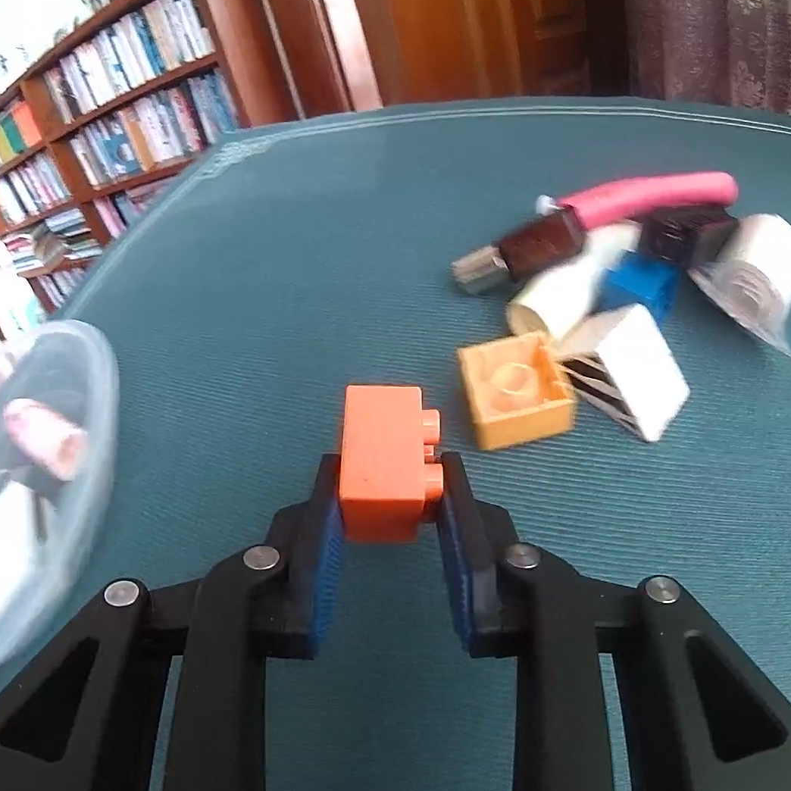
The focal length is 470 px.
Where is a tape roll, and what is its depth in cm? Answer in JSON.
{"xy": [758, 268], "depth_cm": 13.2}
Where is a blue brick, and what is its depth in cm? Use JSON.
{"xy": [644, 287], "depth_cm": 14.7}
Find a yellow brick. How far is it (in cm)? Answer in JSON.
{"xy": [515, 401], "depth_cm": 14.4}
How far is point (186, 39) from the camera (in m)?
0.894
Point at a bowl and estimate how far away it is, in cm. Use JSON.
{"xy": [91, 367], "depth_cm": 19.2}
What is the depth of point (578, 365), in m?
0.148
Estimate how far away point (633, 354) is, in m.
0.140
